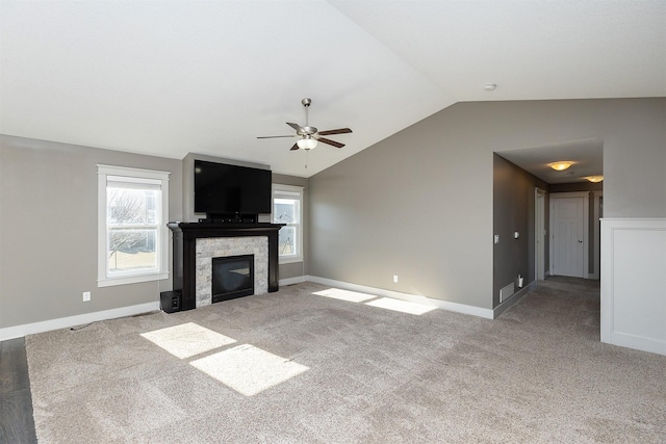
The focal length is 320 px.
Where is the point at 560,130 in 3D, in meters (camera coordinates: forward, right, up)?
(4.02, 2.88, 1.16)

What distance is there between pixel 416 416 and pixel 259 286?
430cm

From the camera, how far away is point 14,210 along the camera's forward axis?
3855 millimetres

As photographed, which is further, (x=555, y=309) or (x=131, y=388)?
(x=555, y=309)

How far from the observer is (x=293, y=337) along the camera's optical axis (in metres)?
3.82

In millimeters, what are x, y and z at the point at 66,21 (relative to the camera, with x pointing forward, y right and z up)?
(2525, -2125, 1599)

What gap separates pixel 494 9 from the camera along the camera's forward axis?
2.31 m

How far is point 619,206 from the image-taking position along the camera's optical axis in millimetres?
3600

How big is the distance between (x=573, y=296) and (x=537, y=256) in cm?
154

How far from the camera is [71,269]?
14.0ft

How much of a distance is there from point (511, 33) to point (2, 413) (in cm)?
484

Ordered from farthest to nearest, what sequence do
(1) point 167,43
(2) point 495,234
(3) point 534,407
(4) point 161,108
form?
(2) point 495,234, (4) point 161,108, (1) point 167,43, (3) point 534,407

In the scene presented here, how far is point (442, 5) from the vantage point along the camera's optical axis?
242 centimetres

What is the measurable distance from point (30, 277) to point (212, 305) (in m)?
2.32

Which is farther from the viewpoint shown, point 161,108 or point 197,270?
point 197,270

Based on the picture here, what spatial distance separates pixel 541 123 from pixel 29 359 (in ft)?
21.2

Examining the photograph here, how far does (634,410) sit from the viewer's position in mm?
2361

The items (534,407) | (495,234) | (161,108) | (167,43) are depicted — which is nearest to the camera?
(534,407)

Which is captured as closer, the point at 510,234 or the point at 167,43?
the point at 167,43

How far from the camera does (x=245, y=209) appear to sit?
5.84m

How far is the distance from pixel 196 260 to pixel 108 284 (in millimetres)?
1198

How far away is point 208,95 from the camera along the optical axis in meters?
3.80

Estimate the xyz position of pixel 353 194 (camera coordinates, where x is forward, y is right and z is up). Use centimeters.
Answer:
(638, 41, 54)
